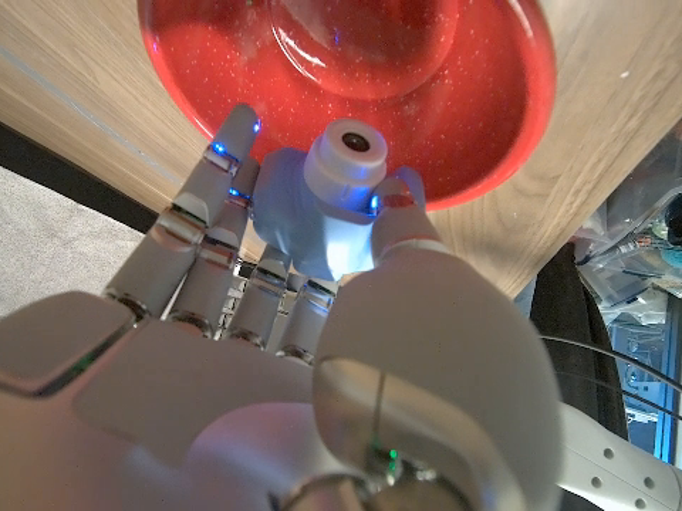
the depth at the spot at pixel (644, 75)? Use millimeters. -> 153 millimeters
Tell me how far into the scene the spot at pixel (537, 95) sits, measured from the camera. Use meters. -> 0.10 meters
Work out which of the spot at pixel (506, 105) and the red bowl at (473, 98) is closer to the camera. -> the spot at pixel (506, 105)
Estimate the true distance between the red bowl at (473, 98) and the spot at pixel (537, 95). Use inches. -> 2 inches
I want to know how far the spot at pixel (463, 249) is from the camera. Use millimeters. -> 378 millimeters
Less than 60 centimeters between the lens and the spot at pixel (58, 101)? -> yes
